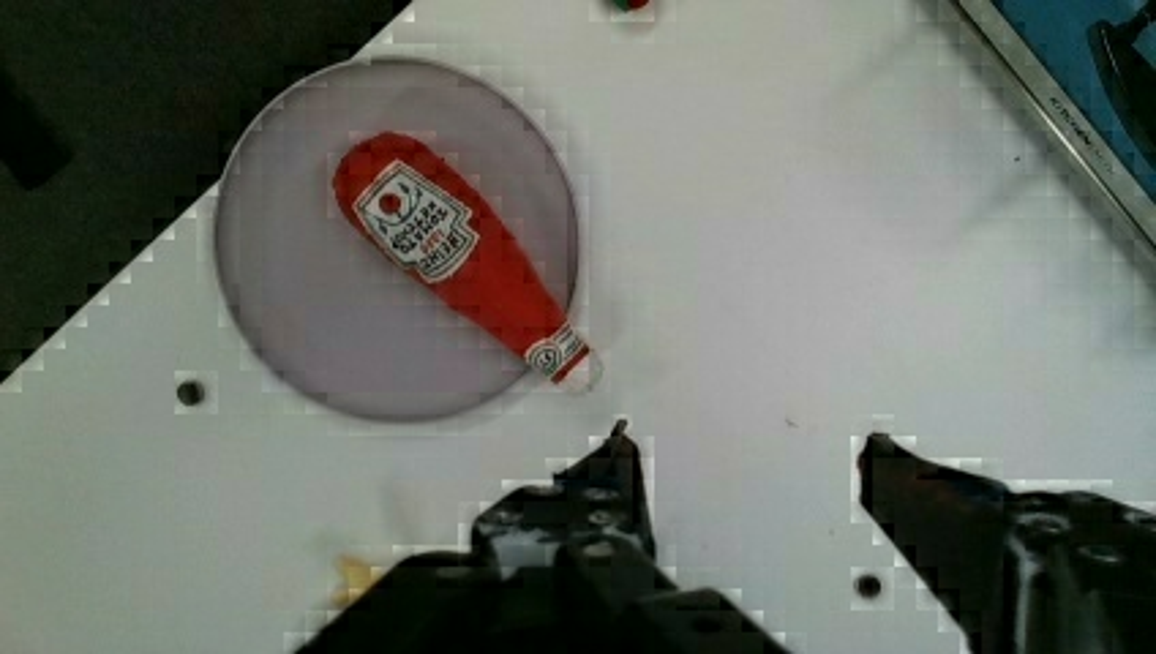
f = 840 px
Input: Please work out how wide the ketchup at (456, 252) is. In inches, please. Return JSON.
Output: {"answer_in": 2.3}
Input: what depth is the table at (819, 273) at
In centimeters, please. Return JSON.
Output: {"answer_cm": 58.2}
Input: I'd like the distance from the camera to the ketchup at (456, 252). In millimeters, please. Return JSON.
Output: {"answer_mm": 529}
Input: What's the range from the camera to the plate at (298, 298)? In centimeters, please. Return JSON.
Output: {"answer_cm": 55.9}
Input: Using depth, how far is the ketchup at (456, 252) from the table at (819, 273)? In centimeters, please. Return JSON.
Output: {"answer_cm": 24.8}
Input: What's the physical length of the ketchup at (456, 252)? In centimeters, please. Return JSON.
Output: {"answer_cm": 21.6}
